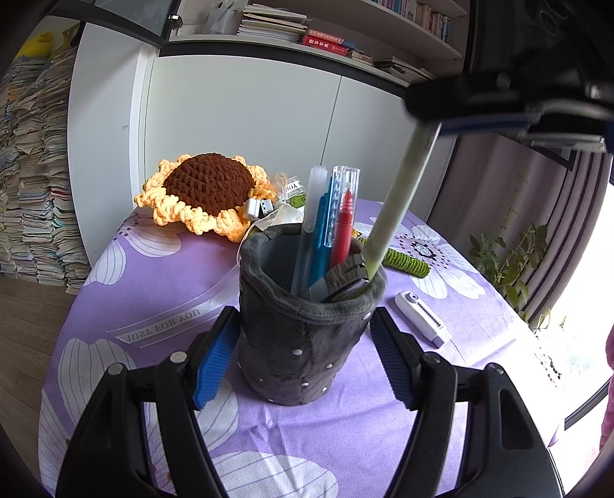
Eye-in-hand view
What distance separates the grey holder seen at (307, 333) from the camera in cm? 8.9
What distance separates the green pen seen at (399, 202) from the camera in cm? 8.4
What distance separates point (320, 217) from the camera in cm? 12.3
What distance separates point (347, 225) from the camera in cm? 12.3
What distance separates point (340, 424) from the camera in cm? 12.5
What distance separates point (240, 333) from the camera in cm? 11.5
